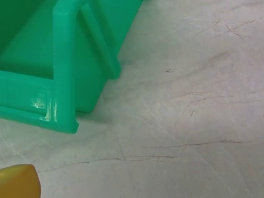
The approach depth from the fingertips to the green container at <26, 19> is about 7.1 in.
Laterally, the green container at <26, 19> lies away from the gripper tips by 5.4 in to the left.
